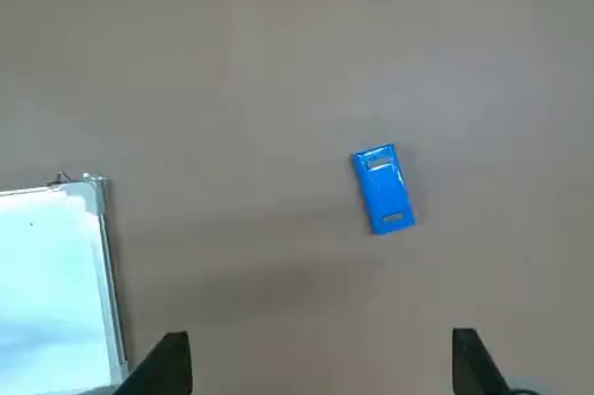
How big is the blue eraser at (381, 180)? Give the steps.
Actual size ≈ 10.7 cm
Edge pixels: (372, 148), (395, 230)
Size in pixels = √((395 − 372)² + (230 − 148)²) = 85 px
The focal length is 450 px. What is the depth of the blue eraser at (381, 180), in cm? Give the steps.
Depth = focal length × actual size ÷ size in pixels = 450 × 10.7 ÷ 85 = 56.6 cm
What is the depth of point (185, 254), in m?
0.596
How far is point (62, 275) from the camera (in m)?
0.585
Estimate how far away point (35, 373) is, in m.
0.592
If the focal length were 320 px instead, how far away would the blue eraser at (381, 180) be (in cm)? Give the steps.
Depth = focal length × actual size ÷ size in pixels = 320 × 10.7 ÷ 85 = 40.3 cm
